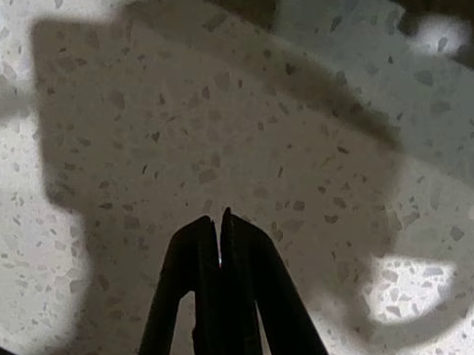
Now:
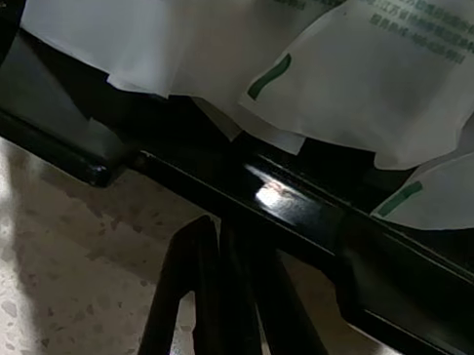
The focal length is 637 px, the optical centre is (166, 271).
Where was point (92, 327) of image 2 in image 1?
[207, 114]
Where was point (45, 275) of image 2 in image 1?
[156, 54]
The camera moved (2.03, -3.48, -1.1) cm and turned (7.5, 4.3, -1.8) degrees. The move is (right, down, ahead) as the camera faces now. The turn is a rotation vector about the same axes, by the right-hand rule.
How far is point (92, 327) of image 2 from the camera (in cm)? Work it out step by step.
Match in image 1: (207, 114)
Lens distortion: small
Corrected for the turn = (207, 114) rotated by (-7.5, -4.3, 1.8) degrees = (162, 201)
Shift in y = 201 − 327 = -126 px
Pixels from centre = 201 − 271 = -70 px
Depth = (focal length × move down − pixels from centre × move ahead) ÷ shift = (637 × (-3.48) − (-70) × (-1.1)) ÷ (-126) = (-2216.76 − 77) ÷ (-126) = -2293.76 ÷ (-126) = 18.2 cm
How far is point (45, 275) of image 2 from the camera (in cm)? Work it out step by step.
Match in image 1: (156, 54)
Lens distortion: small
Corrected for the turn = (156, 54) rotated by (-7.5, -4.3, 1.8) degrees = (114, 142)
Shift in y = 142 − 275 = -133 px
Pixels from centre = 142 − 271 = -129 px
Depth = (focal length × move down − pixels from centre × move ahead) ÷ shift = (637 × (-3.48) − (-129) × (-1.1)) ÷ (-133) = (-2216.76 − 141.9) ÷ (-133) = -2358.66 ÷ (-133) = 17.7 cm
